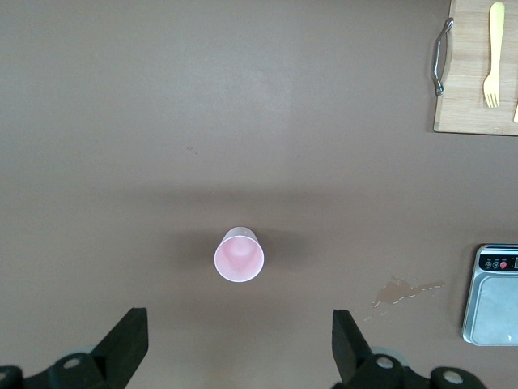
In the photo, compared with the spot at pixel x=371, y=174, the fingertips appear lower.
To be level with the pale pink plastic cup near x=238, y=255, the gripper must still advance 37.9 cm.
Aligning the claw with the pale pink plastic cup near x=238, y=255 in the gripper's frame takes 3.1 cm left and 7.2 cm down.
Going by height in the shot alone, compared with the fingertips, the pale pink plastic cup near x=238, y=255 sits higher.
